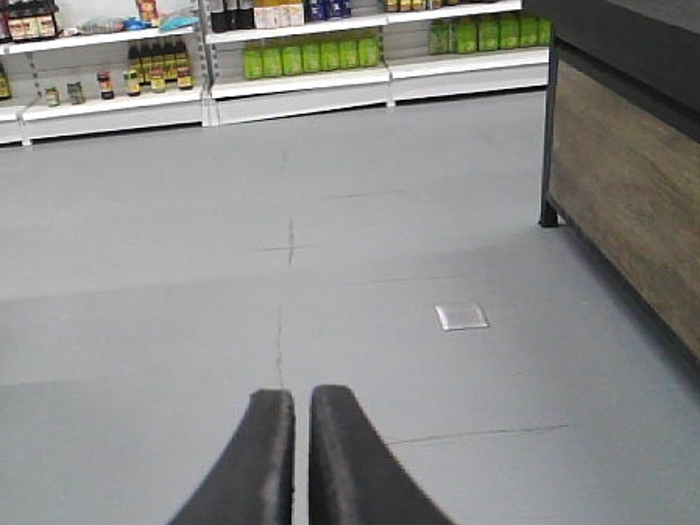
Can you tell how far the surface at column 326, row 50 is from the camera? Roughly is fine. Approximately 3.9 meters.
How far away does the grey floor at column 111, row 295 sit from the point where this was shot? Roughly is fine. Approximately 2.3 meters.
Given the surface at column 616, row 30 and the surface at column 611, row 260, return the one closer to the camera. The surface at column 616, row 30.
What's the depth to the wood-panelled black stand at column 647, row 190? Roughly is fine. Approximately 1.7 meters.
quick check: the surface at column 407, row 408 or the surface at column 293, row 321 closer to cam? The surface at column 407, row 408.
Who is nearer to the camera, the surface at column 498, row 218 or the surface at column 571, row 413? The surface at column 571, row 413.
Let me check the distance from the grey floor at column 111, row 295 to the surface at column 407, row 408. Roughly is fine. Approximately 1.0 meters.
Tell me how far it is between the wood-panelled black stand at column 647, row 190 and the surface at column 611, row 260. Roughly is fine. Approximately 0.3 meters.
